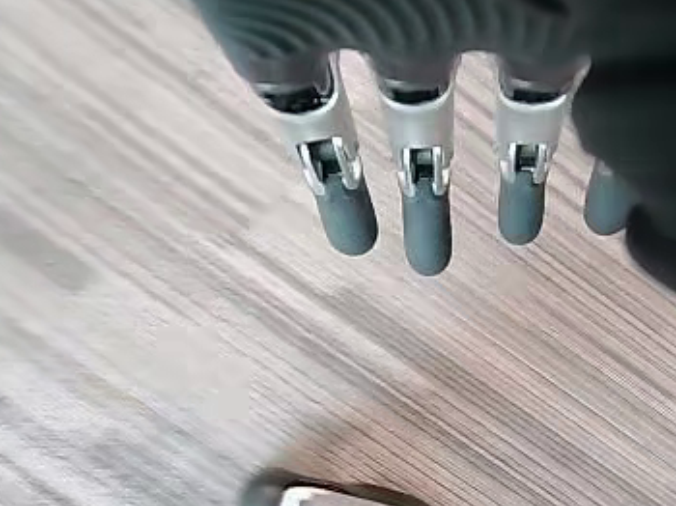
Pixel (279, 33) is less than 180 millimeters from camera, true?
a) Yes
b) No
a
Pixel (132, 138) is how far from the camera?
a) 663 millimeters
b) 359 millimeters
a
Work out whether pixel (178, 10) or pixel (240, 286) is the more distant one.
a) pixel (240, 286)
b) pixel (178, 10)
b
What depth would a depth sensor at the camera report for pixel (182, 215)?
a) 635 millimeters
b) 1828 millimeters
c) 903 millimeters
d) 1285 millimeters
a
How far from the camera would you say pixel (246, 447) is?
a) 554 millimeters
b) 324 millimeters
a
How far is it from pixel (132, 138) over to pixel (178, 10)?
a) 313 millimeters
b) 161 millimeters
b
